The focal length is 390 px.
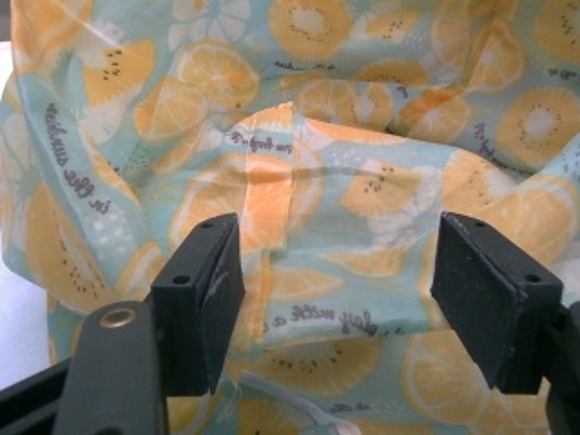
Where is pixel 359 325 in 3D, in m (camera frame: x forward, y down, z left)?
(0.134, 0.037, -0.024)

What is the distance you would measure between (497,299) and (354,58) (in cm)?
17.6

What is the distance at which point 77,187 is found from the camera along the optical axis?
95 mm

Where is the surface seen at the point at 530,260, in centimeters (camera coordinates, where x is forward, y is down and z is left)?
(7.6, 0.8, -4.8)

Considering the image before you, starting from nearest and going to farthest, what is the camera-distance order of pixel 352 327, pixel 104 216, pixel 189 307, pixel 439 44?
pixel 189 307
pixel 104 216
pixel 352 327
pixel 439 44

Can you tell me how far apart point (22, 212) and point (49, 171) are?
25mm

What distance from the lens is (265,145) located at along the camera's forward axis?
186 mm

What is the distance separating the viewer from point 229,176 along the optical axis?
183 millimetres

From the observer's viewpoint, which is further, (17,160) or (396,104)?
(396,104)

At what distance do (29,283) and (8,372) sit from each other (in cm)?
4.9

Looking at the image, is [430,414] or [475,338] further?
[430,414]

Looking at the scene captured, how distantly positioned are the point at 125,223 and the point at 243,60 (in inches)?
5.64

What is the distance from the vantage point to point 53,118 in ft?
0.321

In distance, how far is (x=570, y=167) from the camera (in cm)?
13.4

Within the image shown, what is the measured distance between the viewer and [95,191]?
9.6 centimetres

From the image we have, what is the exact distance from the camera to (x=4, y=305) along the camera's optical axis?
0.638ft

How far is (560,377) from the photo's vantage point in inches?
2.50

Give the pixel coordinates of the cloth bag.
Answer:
(352, 171)
